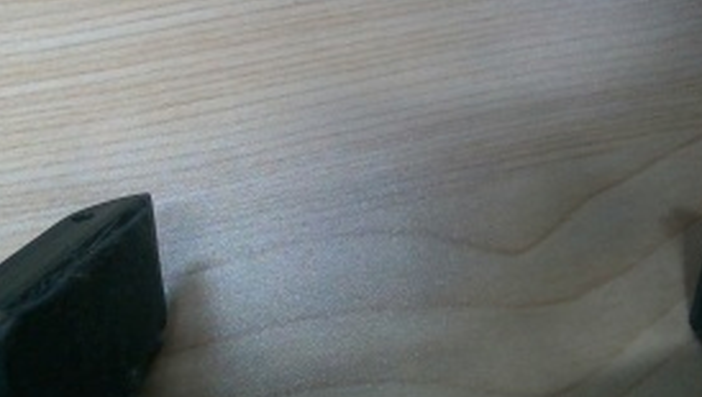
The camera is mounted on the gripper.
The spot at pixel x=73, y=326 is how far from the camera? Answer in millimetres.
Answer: 73 millimetres
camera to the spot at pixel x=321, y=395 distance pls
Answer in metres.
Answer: 0.120 metres
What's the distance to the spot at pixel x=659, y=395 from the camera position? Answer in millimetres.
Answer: 118 millimetres
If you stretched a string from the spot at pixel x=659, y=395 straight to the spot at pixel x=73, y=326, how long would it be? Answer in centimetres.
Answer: 11.6 centimetres
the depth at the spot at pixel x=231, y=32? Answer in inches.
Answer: 6.2 inches
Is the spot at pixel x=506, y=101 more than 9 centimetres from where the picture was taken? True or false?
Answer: True
